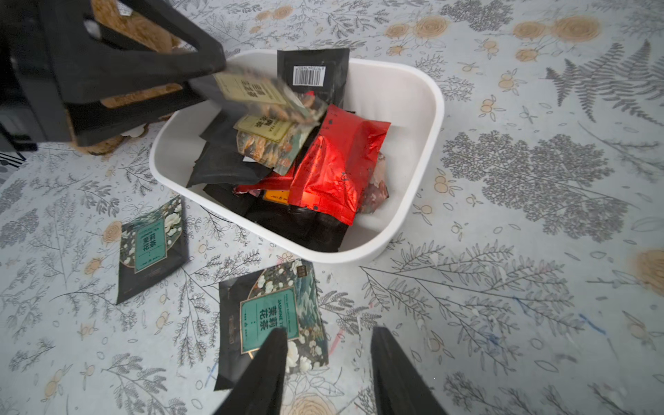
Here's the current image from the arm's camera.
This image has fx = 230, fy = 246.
The tea bags seen at 334,162 closer than 0.2 m to the fingertips? True or false?
True
